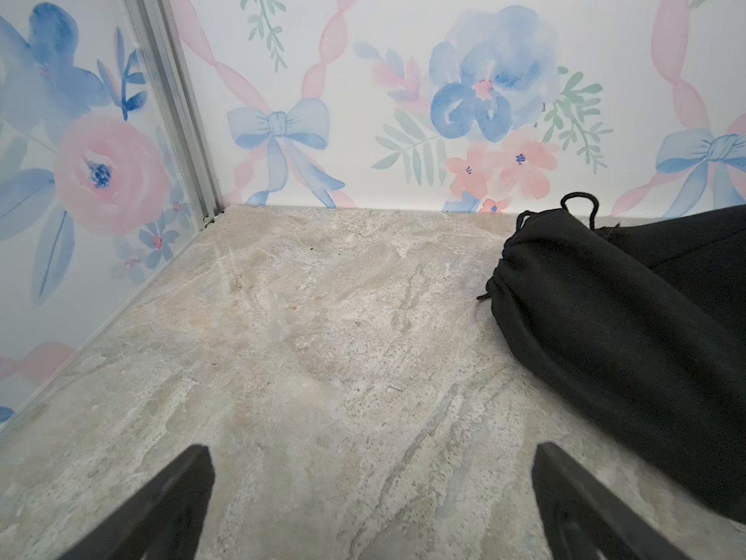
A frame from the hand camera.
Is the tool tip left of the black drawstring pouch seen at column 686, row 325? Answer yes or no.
Yes
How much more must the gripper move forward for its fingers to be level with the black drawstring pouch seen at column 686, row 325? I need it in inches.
3.1
